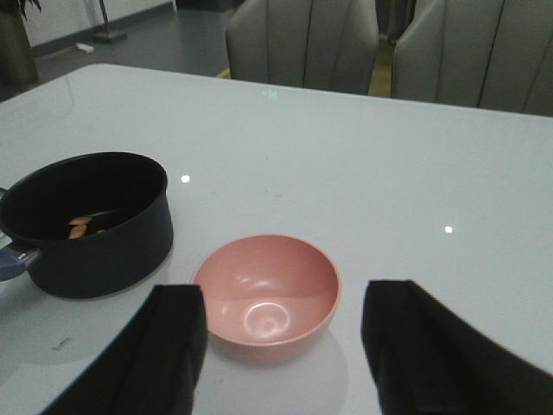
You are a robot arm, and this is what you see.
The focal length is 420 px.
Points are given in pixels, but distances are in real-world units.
The Euclidean distance from the point at (264, 358) to the point at (512, 297) measures 270 millimetres.
Of the pair the point at (513, 247) and the point at (434, 326), the one farther out is the point at (513, 247).
From where the picture was taken, the point at (512, 297) is about 437 millimetres away.
The camera's distance to the point at (164, 267) comes out to 479 millimetres.
The distance of the point at (135, 233) from the point at (195, 221) is about 135 millimetres.
The camera sees the point at (195, 221) at a depth of 549 millimetres.
